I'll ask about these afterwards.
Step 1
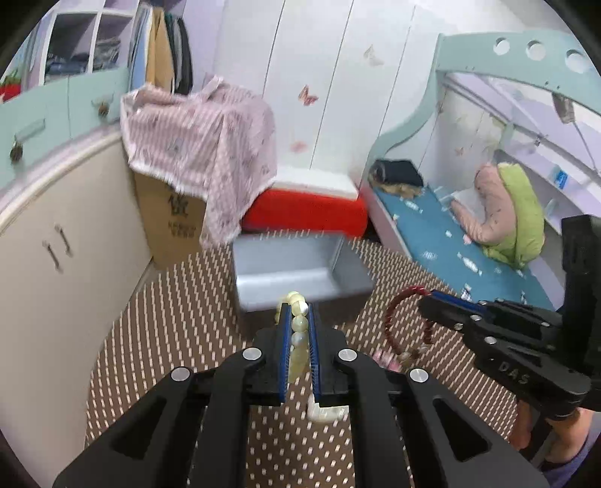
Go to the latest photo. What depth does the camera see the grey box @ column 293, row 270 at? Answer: Close to 32.2 cm.
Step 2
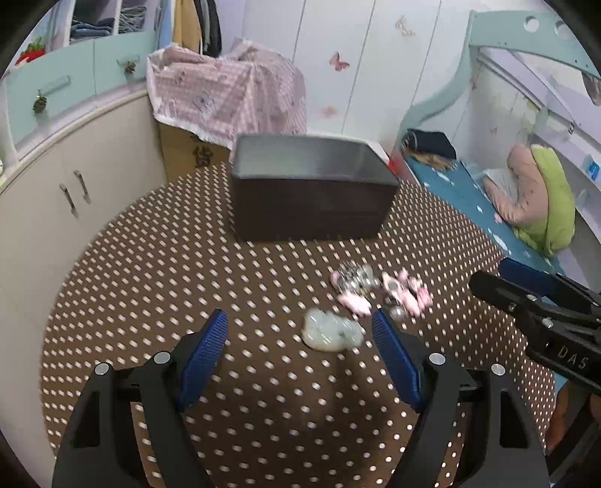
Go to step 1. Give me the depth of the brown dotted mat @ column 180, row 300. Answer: The camera is 26.1 cm from the brown dotted mat @ column 180, row 300.
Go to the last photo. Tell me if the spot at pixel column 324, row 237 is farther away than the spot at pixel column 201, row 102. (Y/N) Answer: N
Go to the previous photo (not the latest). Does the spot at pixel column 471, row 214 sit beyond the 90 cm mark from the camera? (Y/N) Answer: Y
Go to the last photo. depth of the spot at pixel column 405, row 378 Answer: Around 7.0 cm.
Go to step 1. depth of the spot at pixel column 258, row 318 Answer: Its depth is about 21.0 cm.
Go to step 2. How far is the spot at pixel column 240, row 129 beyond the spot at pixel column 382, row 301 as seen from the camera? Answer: by 50.4 cm
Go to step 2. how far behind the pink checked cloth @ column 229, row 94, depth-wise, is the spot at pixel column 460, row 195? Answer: That's about 39.8 cm.
